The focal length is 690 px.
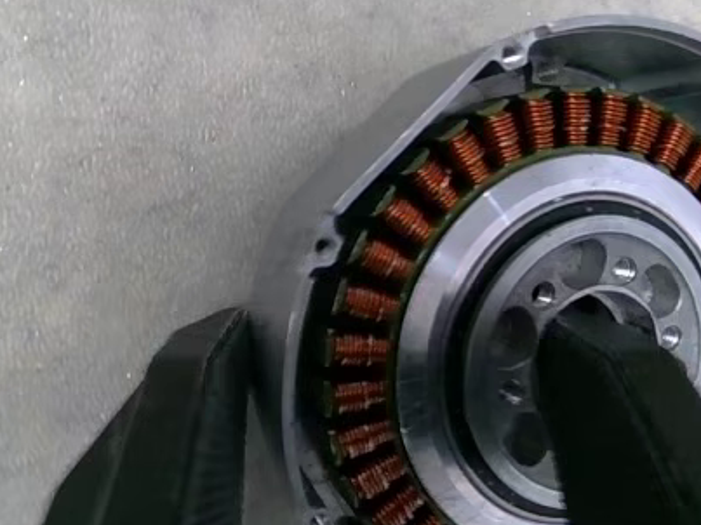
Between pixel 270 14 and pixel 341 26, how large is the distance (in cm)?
1.3

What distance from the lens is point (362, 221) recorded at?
0.10 m

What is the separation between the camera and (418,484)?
101 mm

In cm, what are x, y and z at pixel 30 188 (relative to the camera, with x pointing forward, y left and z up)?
(10.1, 4.8, 1.1)

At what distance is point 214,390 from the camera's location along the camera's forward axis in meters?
0.08

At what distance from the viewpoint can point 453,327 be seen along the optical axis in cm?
9.9

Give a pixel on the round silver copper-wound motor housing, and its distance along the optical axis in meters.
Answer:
[456,308], 0.099 meters

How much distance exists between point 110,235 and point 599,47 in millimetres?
85

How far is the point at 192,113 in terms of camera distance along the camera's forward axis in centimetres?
11.1

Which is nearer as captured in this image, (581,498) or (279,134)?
(581,498)

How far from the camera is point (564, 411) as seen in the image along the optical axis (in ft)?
0.29

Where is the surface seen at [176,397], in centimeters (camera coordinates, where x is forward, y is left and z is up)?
(7.3, 1.9, -1.5)

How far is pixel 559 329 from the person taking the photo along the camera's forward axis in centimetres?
9.3

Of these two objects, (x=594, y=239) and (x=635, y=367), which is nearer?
(x=635, y=367)

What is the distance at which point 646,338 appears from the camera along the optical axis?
8.7cm

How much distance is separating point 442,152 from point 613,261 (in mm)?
31
